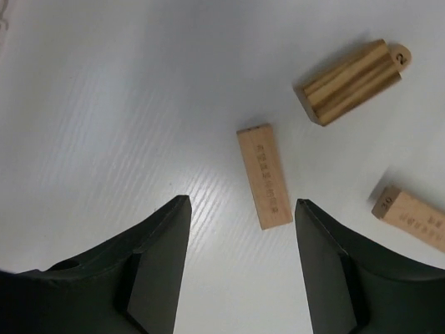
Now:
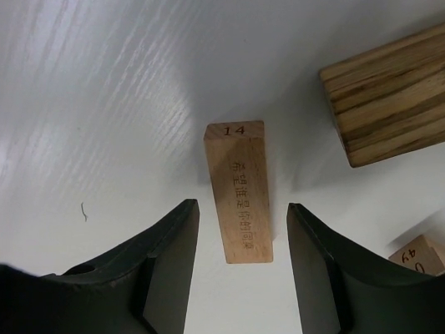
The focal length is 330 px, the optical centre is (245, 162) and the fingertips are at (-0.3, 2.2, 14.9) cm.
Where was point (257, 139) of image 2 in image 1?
[268, 128]
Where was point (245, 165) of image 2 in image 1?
[264, 146]
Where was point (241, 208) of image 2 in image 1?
[265, 178]
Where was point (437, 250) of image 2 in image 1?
[404, 194]
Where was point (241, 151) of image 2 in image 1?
[260, 137]
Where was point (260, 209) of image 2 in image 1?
[278, 177]
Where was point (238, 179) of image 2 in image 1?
[260, 157]
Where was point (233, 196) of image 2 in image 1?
[259, 170]
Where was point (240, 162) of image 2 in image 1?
[260, 145]
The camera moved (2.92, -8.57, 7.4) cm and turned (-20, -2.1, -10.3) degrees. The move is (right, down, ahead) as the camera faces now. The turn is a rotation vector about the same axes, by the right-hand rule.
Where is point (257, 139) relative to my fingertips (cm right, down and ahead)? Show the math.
Match in image 1: (268, 128)
Lens distortion: small
Without the rotation = (268, 128) rotated by (20, 2.1, 10.3) degrees = (301, 9)
Shift in y = 9 - 139 = -130 px
Pixels from centre = 9 - 162 = -153 px
Depth = (focal length × move down - pixels from centre × move ahead) / shift = (330 × (-8.57) - (-153) × 7.4) / (-130) = (-2828.1 - (-1132.2)) / (-130) = -1695.9 / (-130) = 13.0 cm
Right of the camera = (x - centre x) × depth / focal length = (257 - 245) × 13.0 / 330 = 0.5 cm
Down from the camera = (y - centre y) × depth / focal length = (139 - 162) × 13.0 / 330 = -0.9 cm
Offset = (right, down, depth) - fingertips = (0.5, -0.9, 13.0) - (-0.3, 2.2, 14.9) = (0.8, -3.1, -1.9) cm
If I closed now, would that point be between the fingertips? no
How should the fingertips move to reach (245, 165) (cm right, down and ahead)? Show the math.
Match in image 1: (264, 146)
Lens distortion: small
Without the rotation = (264, 146) rotated by (20, 2.1, 10.3) degrees = (292, 29)
Shift in y = 29 - 165 = -136 px
Pixels from centre = 29 - 162 = -133 px
Depth = (focal length × move down - pixels from centre × move ahead) / shift = (330 × (-8.57) - (-133) × 7.4) / (-136) = (-2828.1 - (-984.2)) / (-136) = -1843.9 / (-136) = 13.6 cm
Right of the camera = (x - centre x) × depth / focal length = (245 - 245) × 13.6 / 330 = 0.0 cm
Down from the camera = (y - centre y) × depth / focal length = (165 - 162) × 13.6 / 330 = 0.1 cm
Offset = (right, down, depth) - fingertips = (0.0, 0.1, 13.6) - (-0.3, 2.2, 14.9) = (0.3, -2.1, -1.3) cm
If I closed now, would that point be between the fingertips? no
